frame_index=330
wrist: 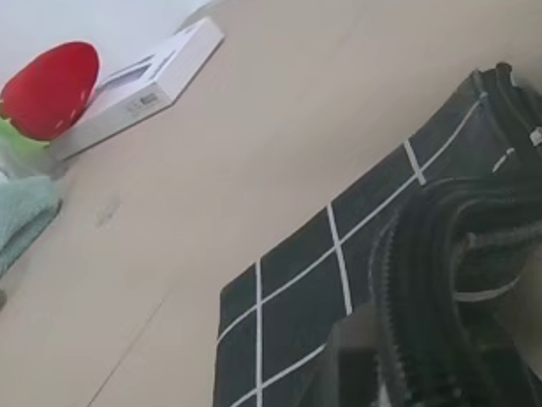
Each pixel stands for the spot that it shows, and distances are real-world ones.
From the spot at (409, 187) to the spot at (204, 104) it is 33.6 cm.
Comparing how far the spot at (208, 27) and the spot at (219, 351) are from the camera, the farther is the spot at (208, 27).
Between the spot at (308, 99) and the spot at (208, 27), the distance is 27.9 cm.
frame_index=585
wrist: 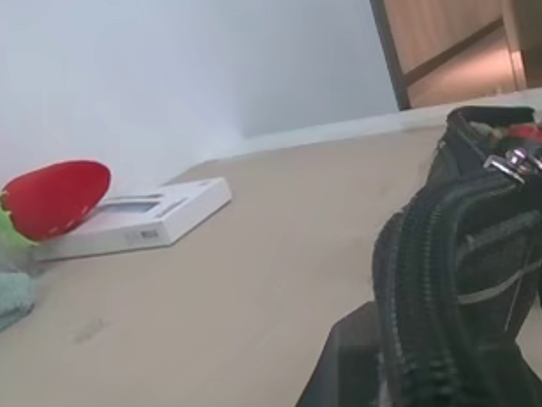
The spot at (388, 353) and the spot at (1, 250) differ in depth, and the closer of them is the spot at (388, 353).
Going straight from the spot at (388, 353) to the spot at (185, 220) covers 55.4 cm.
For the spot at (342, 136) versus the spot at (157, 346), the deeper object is the spot at (342, 136).
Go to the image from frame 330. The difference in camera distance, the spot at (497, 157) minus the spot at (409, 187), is -2.7 cm.
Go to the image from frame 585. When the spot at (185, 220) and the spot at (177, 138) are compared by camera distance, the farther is the spot at (177, 138).
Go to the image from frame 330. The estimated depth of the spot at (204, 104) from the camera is 51.7 cm.
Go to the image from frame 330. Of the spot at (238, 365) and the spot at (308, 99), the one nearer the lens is the spot at (238, 365).
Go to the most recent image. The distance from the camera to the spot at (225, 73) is 93.6 cm.
